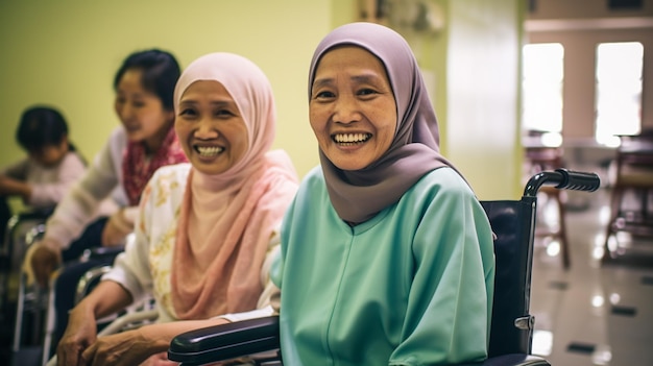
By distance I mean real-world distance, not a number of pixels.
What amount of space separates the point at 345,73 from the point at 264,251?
1.89ft

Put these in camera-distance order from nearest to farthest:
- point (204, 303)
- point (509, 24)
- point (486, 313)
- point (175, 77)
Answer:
point (486, 313) → point (204, 303) → point (175, 77) → point (509, 24)

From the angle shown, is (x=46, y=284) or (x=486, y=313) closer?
(x=486, y=313)

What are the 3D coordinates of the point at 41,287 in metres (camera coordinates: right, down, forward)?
(-1.12, 0.41, 2.71)

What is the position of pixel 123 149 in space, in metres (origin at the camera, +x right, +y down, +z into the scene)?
(-0.74, -0.12, 2.51)

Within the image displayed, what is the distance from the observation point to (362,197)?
4.28ft

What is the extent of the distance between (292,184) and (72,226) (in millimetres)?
1216

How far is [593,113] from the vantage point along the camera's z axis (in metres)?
11.6

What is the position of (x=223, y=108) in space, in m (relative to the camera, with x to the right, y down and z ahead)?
(-0.26, -0.19, 1.73)

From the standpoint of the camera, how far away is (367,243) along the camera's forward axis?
4.33 ft

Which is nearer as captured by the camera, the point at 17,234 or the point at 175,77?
the point at 175,77

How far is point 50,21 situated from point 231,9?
820 mm

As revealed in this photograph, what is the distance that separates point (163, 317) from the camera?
1.83 meters

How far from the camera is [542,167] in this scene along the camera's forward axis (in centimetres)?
718

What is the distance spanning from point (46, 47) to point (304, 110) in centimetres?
115

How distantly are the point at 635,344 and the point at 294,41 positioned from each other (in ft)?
7.83

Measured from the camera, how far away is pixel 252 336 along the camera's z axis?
55.6 inches

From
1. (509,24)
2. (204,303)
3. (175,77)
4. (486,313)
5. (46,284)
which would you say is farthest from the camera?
(509,24)

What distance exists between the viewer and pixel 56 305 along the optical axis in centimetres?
212

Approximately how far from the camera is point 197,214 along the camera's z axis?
1803mm

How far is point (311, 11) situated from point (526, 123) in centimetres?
1056

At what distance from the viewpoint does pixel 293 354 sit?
4.60 ft

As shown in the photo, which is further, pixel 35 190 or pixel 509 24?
pixel 509 24
